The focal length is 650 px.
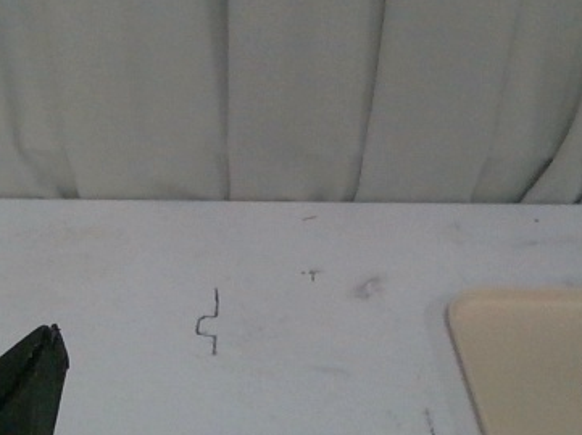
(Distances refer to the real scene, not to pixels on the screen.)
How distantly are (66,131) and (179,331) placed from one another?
214 mm

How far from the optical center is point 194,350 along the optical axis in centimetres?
45.9

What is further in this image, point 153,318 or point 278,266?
point 278,266

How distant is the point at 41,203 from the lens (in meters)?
0.607

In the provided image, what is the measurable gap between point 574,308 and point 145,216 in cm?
37.1

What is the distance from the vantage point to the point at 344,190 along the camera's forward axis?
614 mm

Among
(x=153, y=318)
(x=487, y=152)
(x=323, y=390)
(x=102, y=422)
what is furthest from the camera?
(x=487, y=152)

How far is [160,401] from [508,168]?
0.382 m

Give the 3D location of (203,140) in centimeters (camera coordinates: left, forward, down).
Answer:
(7.8, 57.1, -6.8)

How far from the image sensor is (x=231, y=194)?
2.008ft

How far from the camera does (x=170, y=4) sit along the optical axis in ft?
1.599

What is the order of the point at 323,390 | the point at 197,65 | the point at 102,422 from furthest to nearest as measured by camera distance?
the point at 197,65 → the point at 323,390 → the point at 102,422

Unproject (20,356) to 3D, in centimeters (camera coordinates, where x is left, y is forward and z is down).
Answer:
(3.7, 8.7, 1.9)

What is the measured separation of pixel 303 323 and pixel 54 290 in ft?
0.658

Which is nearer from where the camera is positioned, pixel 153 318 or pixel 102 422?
pixel 102 422

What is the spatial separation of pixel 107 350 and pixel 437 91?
1.094 feet

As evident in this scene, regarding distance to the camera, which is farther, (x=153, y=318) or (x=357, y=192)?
(x=357, y=192)

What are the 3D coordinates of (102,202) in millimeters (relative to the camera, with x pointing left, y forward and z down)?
(182, 612, -15)

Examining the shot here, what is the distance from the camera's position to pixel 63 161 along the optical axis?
0.587 meters

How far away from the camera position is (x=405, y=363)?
1.495 ft

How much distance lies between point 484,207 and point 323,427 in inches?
12.27

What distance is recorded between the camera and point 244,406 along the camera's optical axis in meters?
0.417

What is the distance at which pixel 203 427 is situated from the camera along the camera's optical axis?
403 millimetres
